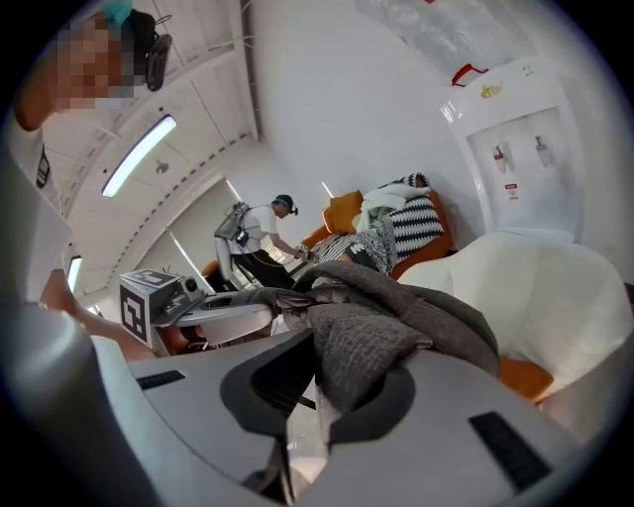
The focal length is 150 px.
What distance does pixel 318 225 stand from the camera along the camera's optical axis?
2.679 metres

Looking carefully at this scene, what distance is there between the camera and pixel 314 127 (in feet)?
3.571

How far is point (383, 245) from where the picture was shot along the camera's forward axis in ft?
1.815

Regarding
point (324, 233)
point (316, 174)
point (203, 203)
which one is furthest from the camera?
point (203, 203)

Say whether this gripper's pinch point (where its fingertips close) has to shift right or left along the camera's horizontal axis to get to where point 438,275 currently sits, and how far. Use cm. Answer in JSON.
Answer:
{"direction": "right", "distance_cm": 34.1}

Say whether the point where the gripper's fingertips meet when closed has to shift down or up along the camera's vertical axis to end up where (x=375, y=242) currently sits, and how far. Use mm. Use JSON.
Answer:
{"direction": "up", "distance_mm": 102}

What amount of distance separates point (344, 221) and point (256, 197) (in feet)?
6.208

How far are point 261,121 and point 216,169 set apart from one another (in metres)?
1.175

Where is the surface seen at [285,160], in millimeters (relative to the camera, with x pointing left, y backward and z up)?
(559, -2184, 1542)

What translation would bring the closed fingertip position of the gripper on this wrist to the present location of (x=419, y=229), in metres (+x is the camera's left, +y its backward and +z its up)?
(-0.438, -0.467, 0.164)

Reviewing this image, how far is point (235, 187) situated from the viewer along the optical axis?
235.9cm

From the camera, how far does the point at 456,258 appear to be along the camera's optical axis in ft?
1.078

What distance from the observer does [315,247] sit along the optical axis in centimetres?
185.4

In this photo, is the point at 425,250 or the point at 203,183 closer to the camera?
the point at 425,250

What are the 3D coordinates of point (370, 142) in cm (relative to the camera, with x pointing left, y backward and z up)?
(-31.7, -77.2, 70.0)

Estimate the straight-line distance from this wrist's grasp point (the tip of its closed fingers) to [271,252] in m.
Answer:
2.780

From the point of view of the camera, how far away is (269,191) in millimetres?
2472

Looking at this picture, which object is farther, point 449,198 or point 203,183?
point 203,183

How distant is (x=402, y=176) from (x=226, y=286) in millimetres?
2757

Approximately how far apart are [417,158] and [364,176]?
50.5cm

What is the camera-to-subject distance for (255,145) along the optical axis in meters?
2.279

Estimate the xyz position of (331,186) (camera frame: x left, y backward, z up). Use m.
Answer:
(-0.129, -1.591, 0.768)

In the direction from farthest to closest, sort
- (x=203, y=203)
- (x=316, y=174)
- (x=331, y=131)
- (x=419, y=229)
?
(x=203, y=203)
(x=316, y=174)
(x=331, y=131)
(x=419, y=229)

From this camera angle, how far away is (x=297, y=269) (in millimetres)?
2863

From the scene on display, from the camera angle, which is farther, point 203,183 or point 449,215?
point 203,183

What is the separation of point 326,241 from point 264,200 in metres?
1.524

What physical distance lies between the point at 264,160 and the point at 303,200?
41.58 inches
